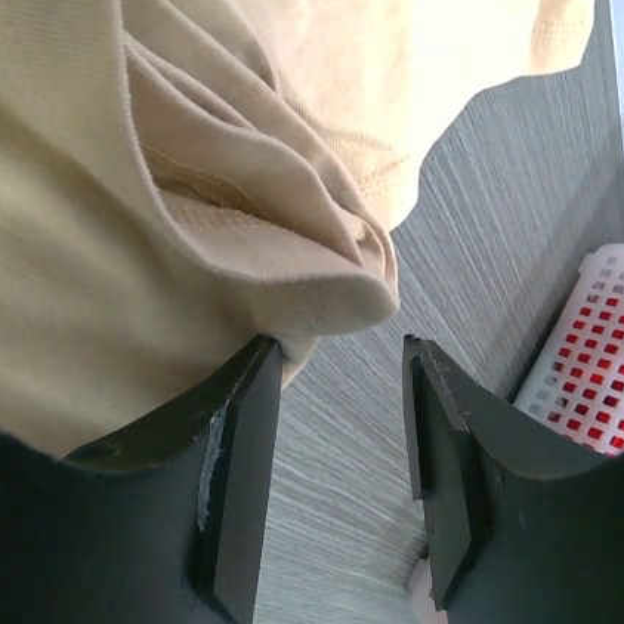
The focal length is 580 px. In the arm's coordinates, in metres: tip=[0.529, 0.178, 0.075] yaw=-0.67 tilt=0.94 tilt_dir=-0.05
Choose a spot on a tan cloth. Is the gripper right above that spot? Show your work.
Tan cloth: pixel (315, 55)
Going straight down, the gripper lands at: (222, 294)
Gap right in the image ≈ 0.021 m
Gap up in the image ≈ 0.070 m
Image right, in the arm's axes = (cos(yaw), sin(yaw)) = (cos(-0.67), sin(-0.67)) = (0.784, -0.621)
Image up, in the arm's axes = (-sin(yaw), cos(yaw)) = (0.621, 0.784)
Move = gap right × image right + gap up × image up = 0.021 × (0.784, -0.621) + 0.070 × (0.621, 0.784) = (0.060, 0.042) m
New position = tip + move = (0.529, 0.178) + (0.060, 0.042) = (0.589, 0.220) m
Length of the move = √(0.060² + 0.042²) = 0.073 m
Lined up (within 0.02 m)? 0.073 ≥ 0.02, so no
